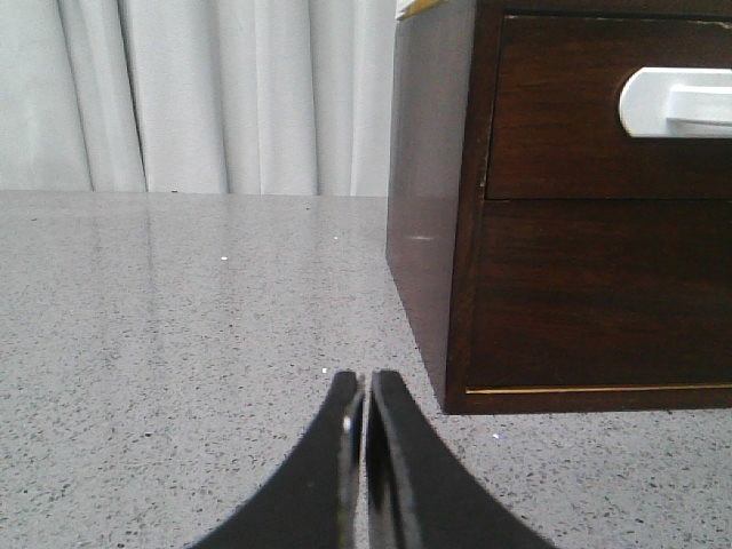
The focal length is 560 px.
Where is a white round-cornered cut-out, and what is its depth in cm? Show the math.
Pixel: (677, 102)
Opposite edges: (674, 68), (674, 137)
Size in pixels = 137 - 68 = 69 px
Actual size: about 3.0 cm
Distance from the camera = focal length * actual size / size in pixels = 560 * 3.0 / 69 = 24.3 cm
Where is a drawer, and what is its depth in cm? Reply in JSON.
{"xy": [566, 109], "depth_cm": 25.4}
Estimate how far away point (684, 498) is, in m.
0.248
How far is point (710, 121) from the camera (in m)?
0.233
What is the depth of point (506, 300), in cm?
28.1
